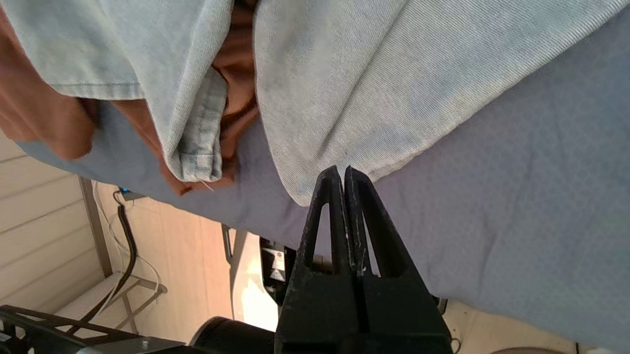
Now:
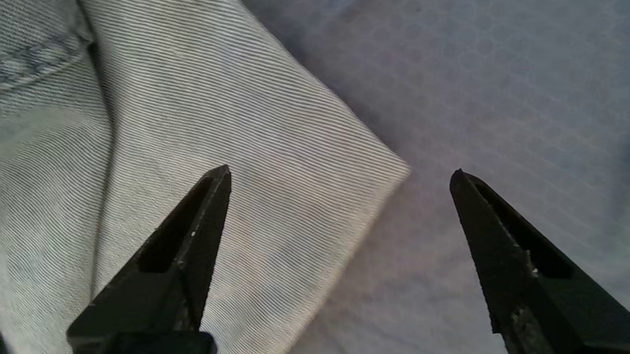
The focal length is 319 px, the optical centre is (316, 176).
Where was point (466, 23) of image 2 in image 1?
out of view
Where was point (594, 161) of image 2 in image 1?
out of view
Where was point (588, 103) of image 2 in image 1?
out of view
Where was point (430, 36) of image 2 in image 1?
out of view
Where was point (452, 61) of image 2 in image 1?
out of view
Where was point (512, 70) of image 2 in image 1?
out of view
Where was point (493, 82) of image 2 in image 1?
out of view
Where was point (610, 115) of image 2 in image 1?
out of view
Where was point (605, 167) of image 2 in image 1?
out of view
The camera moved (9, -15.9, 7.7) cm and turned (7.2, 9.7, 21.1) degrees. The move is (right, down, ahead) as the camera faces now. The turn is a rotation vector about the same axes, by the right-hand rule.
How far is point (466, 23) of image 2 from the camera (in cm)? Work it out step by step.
Match in image 1: out of view, so can't triangulate
Estimated depth: about 13.3 cm
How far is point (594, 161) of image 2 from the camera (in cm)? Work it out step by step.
Match in image 1: out of view, so can't triangulate
Estimated depth: about 14.0 cm
